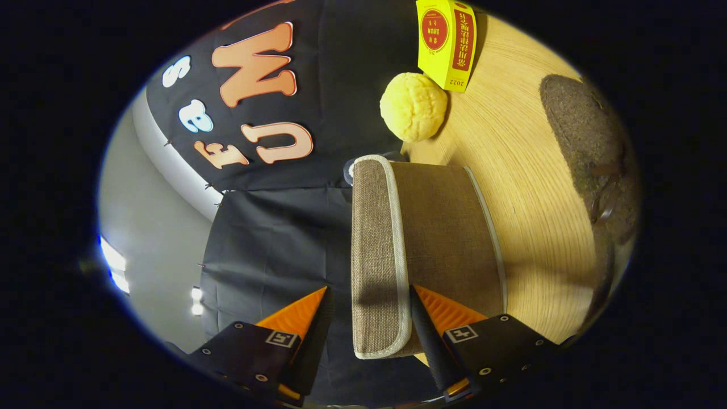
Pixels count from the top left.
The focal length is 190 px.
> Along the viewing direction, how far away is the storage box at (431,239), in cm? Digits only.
18.5
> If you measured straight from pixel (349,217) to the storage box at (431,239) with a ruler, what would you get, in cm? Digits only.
82.6
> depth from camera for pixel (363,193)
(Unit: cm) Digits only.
19.1
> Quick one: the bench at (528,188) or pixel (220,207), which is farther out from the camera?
pixel (220,207)
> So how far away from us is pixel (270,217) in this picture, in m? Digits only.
1.007
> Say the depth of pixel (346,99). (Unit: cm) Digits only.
52.5
